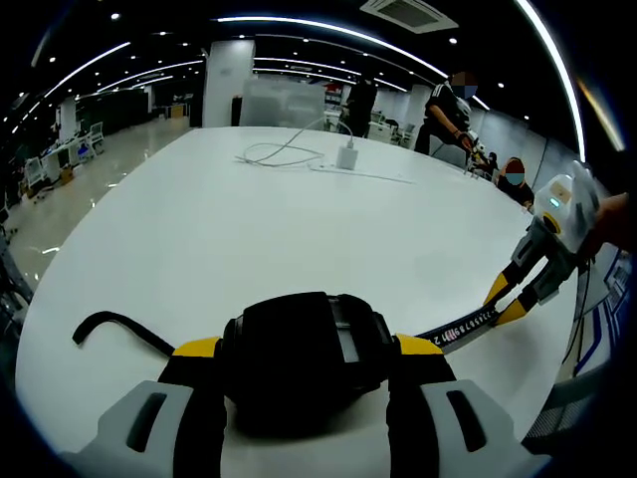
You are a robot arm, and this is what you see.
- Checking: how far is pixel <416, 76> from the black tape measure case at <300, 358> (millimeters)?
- about 6857 mm
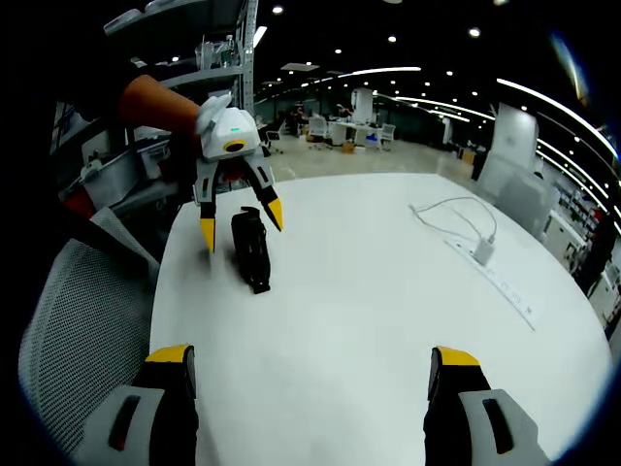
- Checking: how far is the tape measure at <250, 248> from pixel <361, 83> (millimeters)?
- about 6032 mm
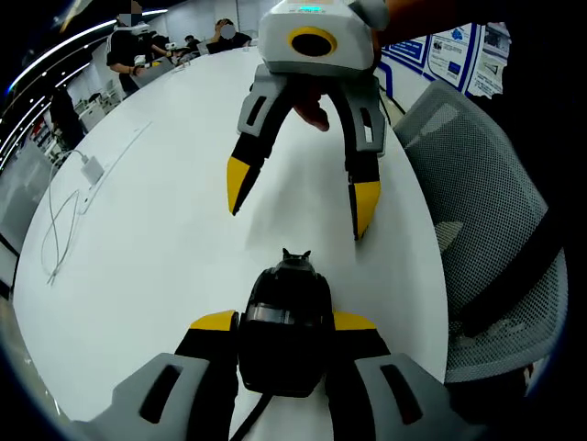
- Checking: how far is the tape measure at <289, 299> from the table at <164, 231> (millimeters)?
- about 188 mm
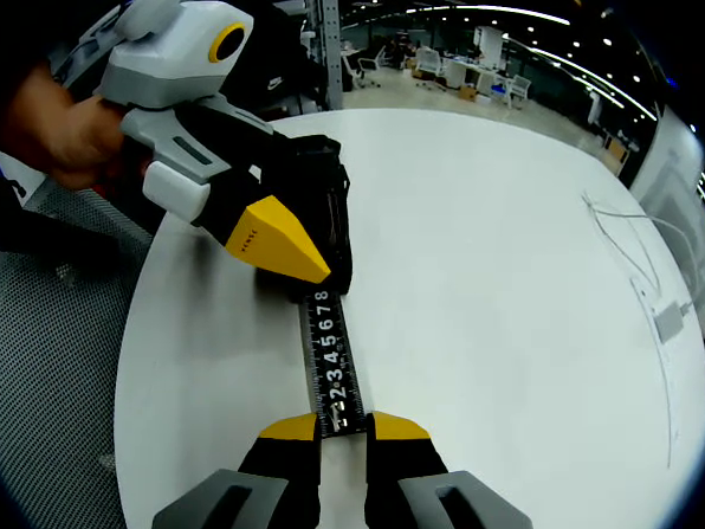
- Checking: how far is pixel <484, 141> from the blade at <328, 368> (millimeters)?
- about 365 mm
